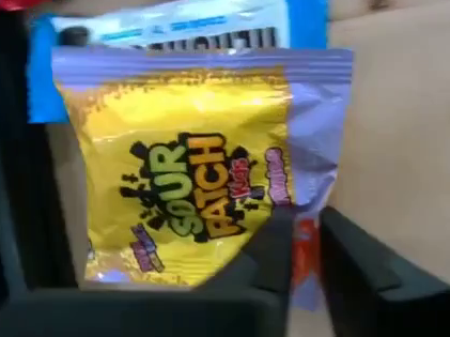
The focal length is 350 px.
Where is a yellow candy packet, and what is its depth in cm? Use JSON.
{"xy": [208, 128], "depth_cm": 8.8}
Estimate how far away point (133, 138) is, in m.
0.090
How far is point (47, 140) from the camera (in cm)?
11.3
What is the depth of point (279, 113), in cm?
8.7
